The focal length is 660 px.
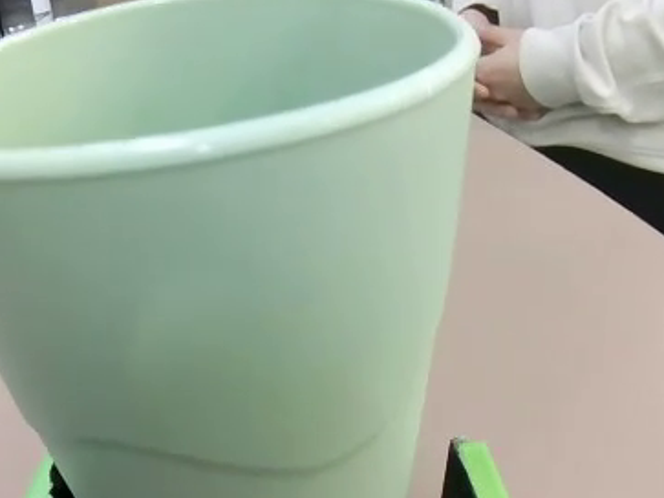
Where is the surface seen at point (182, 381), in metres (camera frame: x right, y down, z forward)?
(-0.016, 0.014, 0.069)

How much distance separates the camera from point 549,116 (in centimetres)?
59.0

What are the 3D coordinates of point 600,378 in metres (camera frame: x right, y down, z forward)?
(0.109, 0.050, 0.251)

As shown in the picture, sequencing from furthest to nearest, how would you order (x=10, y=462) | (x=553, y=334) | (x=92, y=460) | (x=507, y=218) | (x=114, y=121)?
(x=507, y=218) > (x=553, y=334) > (x=10, y=462) > (x=114, y=121) > (x=92, y=460)

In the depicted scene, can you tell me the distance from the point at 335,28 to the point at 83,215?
6.9 cm

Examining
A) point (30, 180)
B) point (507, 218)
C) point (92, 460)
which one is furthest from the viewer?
point (507, 218)

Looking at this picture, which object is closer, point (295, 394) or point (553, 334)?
point (295, 394)

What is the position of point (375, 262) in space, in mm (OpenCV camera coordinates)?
(5, 1, 69)

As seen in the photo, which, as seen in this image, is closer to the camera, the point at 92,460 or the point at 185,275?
the point at 185,275

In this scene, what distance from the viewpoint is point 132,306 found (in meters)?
0.063

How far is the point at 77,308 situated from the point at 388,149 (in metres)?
0.035

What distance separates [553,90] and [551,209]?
0.218m

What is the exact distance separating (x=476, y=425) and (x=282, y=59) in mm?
165

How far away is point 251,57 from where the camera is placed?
0.118 m

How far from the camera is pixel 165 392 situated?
7.0cm

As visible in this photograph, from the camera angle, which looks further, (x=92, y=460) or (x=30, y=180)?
(x=92, y=460)

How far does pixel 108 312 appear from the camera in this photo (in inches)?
2.49

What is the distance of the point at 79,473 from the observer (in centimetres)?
8.7

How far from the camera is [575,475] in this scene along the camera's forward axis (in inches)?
8.34

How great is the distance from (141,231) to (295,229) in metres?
0.014

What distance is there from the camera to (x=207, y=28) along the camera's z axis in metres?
0.115

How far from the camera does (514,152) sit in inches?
16.97
